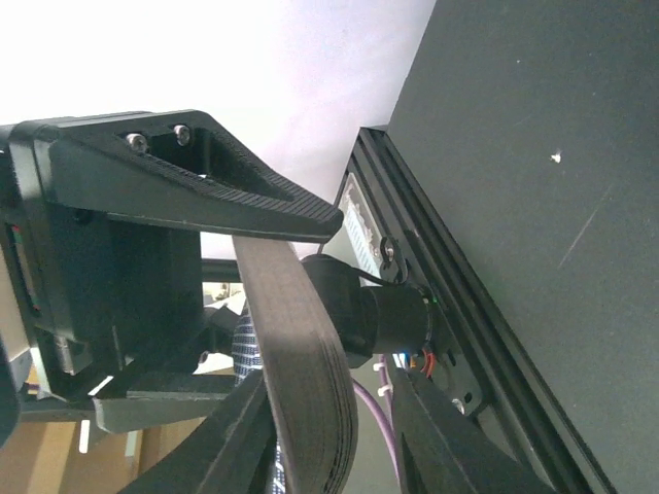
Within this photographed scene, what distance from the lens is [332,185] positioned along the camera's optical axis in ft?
2.149

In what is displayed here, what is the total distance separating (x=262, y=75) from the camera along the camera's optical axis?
1.678 feet

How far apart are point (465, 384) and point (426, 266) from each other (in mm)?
115

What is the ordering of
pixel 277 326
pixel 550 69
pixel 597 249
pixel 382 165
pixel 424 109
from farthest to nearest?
pixel 382 165
pixel 424 109
pixel 550 69
pixel 597 249
pixel 277 326

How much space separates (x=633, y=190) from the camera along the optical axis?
215 mm

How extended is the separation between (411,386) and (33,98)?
58.4 centimetres

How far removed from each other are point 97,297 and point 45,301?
0.016m

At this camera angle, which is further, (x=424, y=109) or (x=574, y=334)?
(x=424, y=109)

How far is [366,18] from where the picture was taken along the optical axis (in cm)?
48.6

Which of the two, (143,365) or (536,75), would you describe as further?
(536,75)

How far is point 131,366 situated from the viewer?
0.476 feet

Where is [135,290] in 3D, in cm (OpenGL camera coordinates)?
(-6.4, -1.4, -13.6)

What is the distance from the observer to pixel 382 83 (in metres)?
0.546

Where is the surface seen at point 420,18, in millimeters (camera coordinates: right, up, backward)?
(118, 285, -495)

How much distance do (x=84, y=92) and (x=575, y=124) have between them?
521 mm

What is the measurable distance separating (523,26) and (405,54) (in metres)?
0.245

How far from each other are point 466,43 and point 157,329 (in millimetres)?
360

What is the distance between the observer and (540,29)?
0.928 feet

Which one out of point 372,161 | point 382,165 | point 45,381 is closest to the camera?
point 45,381

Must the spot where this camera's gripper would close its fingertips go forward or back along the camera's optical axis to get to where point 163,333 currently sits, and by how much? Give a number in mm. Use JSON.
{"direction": "forward", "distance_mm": 52}

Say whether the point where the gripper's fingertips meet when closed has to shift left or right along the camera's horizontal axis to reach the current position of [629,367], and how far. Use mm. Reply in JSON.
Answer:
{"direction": "right", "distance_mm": 159}

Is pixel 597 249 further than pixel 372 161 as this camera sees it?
No

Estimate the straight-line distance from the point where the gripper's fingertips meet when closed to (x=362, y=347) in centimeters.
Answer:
24.1

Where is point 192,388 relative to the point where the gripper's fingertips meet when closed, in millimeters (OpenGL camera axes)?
(-50, -17, -47)

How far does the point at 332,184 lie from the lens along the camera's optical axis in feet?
2.144

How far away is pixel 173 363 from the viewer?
0.156m

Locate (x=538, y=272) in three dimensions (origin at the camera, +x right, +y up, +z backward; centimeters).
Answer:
(14.5, -1.6, -27.3)
